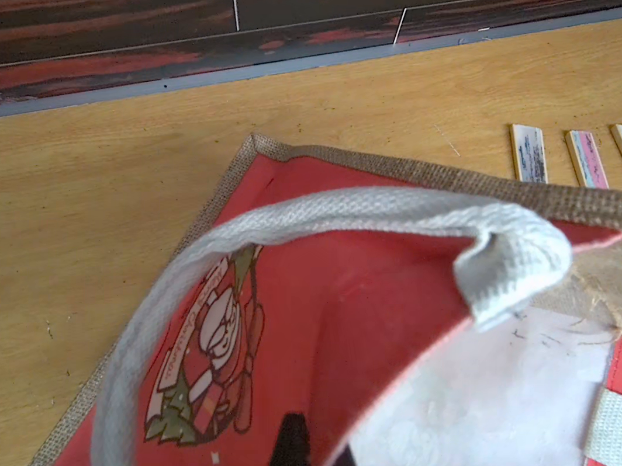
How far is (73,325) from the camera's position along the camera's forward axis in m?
0.365

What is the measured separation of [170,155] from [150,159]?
0.022 m

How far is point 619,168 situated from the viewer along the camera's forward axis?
1.560ft

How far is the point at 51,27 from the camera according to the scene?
1.311ft

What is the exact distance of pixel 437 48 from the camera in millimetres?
533

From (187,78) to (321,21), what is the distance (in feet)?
0.599

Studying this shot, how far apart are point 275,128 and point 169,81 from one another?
151 mm

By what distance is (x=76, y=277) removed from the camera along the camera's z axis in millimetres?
382

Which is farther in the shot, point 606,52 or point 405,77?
point 606,52

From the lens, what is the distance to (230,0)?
0.424m

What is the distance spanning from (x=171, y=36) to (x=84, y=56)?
0.334 feet

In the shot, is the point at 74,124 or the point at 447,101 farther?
the point at 447,101

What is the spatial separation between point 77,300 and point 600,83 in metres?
0.682

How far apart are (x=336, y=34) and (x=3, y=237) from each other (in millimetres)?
439

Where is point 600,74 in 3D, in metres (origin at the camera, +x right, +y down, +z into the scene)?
(0.398, -0.206, 0.538)

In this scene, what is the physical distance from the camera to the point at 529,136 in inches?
18.96

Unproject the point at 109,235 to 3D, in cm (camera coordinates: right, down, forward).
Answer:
(-20.6, 0.1, 40.1)

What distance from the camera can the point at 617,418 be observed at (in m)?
0.216

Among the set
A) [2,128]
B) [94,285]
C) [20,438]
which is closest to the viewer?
[20,438]

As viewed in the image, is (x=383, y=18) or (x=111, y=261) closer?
(x=111, y=261)

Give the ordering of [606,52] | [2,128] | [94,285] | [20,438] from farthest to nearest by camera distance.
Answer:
[606,52] > [2,128] > [94,285] > [20,438]

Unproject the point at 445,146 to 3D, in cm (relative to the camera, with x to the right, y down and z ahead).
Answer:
(16.2, -9.8, 47.1)

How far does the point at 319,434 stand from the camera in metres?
0.083
